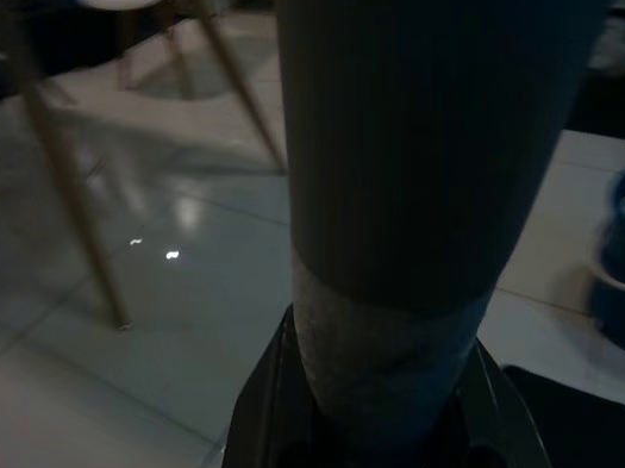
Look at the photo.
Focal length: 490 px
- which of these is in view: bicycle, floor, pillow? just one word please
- floor
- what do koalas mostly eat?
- eucalyptus leaves
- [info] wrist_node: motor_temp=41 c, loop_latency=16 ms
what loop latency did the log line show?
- the loop latency was 16 ms.
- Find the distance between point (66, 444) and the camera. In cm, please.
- 86.9 cm.
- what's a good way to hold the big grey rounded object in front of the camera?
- grip it firmly around the sides
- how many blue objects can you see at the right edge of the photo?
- just one
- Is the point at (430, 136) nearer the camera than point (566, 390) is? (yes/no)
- Yes.
